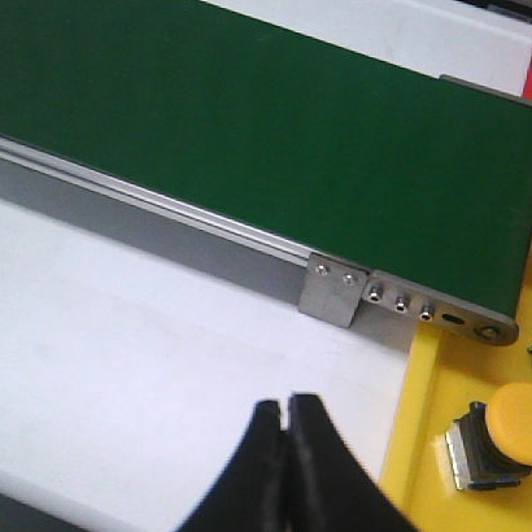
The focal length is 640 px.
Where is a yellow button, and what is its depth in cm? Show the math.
Position in the image: (526, 418)
Edge pixels: (527, 384), (527, 463)
Apparent size = 463 - 384 = 79 px
Actual size ≈ 3.5 cm
Depth = focal length · actual size / apparent size = 640 · 3.5 / 79 = 28.4 cm
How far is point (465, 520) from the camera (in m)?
0.343
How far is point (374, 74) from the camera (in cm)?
40.2
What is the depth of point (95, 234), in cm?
41.0
